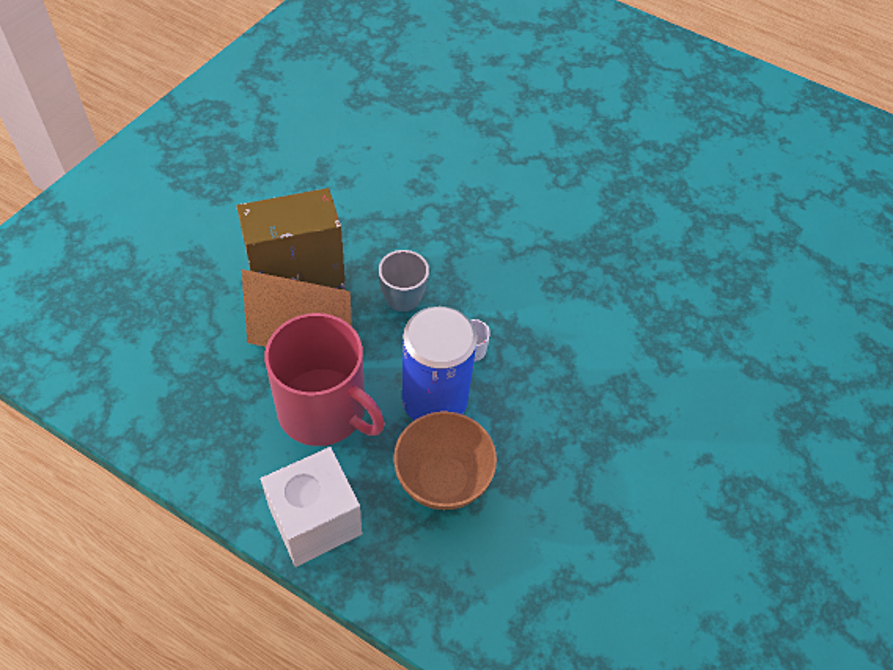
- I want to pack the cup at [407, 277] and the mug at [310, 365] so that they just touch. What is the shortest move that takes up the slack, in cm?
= 8.6
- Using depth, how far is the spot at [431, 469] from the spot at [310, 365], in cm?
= 16.3
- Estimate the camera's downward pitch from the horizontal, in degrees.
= 57
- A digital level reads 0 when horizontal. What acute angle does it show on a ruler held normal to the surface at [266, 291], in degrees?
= 13
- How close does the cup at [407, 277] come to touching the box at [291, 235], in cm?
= 3.5
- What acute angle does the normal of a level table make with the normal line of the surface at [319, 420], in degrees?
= 90
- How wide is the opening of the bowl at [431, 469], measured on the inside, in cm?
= 8.8
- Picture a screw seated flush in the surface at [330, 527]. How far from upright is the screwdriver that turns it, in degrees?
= 89
